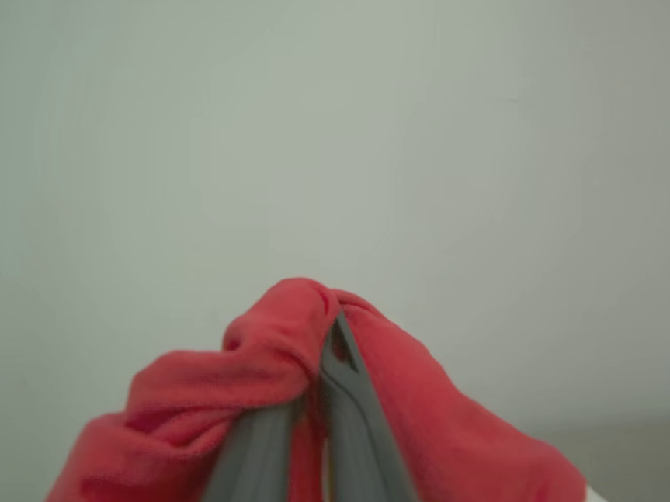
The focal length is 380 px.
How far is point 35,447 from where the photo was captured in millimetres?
596

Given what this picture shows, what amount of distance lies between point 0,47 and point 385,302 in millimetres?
700

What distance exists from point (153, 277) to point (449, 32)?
1.946 feet

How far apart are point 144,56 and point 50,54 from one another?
0.137 meters

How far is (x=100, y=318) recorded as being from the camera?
59.7cm

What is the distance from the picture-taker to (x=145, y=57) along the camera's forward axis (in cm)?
57.1

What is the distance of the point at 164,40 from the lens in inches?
22.49

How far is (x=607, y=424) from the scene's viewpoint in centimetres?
67.0

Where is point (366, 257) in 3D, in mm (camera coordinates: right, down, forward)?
(49, 11, 630)

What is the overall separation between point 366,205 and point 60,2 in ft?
1.757

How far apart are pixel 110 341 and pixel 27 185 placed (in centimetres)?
27.3

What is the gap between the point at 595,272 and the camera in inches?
25.74

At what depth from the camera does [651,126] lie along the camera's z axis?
0.645 m

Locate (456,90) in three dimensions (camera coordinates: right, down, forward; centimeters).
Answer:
(18.5, -24.5, 61.6)

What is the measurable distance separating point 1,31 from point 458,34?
2.218 ft

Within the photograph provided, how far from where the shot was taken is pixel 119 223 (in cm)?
59.1

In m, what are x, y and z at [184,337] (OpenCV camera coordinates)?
(-0.252, 0.143, 0.612)

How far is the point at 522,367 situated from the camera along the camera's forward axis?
2.151ft
